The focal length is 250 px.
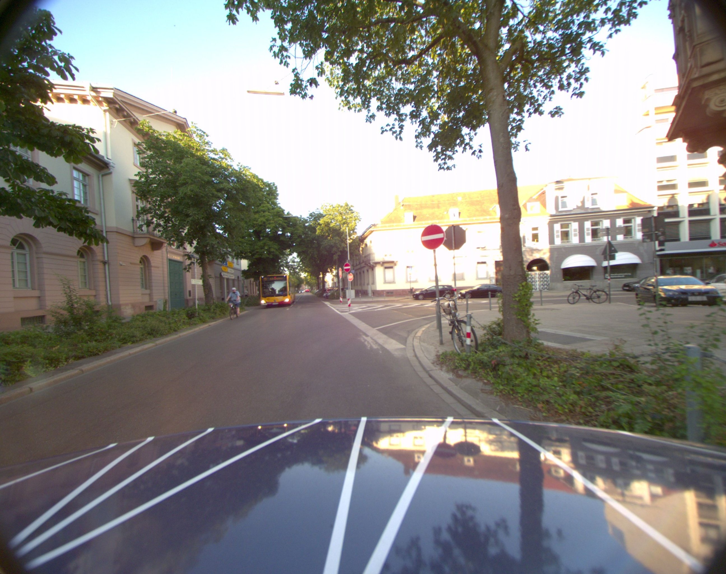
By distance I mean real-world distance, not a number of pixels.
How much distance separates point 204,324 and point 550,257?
109 ft

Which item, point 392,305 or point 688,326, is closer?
point 688,326

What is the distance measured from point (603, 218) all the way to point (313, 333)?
3423 cm

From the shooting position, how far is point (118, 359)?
671 cm

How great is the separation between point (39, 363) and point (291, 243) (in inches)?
1108

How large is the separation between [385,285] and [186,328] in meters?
22.7

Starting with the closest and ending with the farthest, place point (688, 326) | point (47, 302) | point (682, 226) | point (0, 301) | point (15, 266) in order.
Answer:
point (688, 326) < point (0, 301) < point (15, 266) < point (47, 302) < point (682, 226)

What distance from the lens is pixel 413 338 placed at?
773 cm

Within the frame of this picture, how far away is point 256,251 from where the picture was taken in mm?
28971

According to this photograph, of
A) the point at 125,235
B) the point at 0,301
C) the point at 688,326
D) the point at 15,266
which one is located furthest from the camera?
the point at 125,235

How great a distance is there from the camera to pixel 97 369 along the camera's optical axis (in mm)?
5948

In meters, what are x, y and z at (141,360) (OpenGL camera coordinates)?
(-5.99, -1.90, -6.85)

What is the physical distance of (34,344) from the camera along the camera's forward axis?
6822mm

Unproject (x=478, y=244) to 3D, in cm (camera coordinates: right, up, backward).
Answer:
(1329, 524, -2974)

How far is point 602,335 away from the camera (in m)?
6.06

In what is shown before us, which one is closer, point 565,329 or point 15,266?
point 565,329

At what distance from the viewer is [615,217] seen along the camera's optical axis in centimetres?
2721

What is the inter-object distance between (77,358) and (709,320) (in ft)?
55.0

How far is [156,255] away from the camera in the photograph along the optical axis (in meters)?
19.5

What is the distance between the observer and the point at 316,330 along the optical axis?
9.90 metres

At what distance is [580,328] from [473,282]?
78.2 feet

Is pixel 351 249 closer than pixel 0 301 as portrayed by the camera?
No

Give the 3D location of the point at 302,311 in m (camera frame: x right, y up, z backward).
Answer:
(-4.39, -1.53, -18.19)
